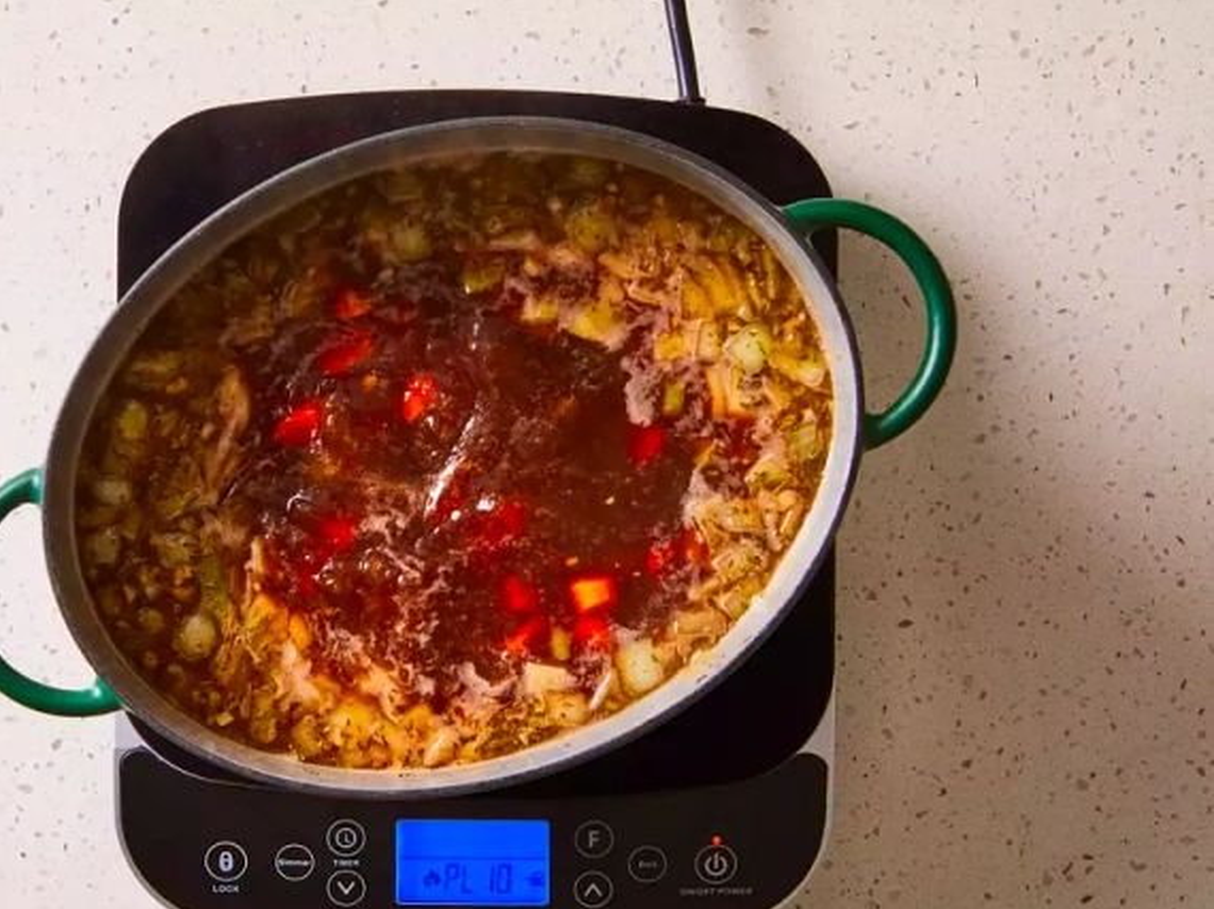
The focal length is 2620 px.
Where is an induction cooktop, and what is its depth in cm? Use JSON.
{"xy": [576, 822], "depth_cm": 110.4}
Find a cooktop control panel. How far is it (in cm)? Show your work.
Position in the image: (476, 856)
Endpoints: (124, 844), (814, 856)
Apparent size = √((814 − 124)² + (856 − 844)²) = 690 px
True size ≈ 29.2 cm
Distance from the camera = focal length × true size / apparent size = 2620 × 29.2 / 690 = 110.9 cm
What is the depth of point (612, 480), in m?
1.079
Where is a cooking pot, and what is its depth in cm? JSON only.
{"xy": [326, 177], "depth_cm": 103.2}
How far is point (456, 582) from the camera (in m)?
1.085
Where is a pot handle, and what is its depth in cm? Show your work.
Position in the image: (927, 288)
Endpoints: (859, 203), (929, 403)
Apparent size = √((929 − 859)² + (403 − 203)²) = 212 px
True size ≈ 8.3 cm
Distance from the camera = focal length × true size / apparent size = 2620 × 8.3 / 212 = 102.6 cm
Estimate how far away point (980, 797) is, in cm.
114.3
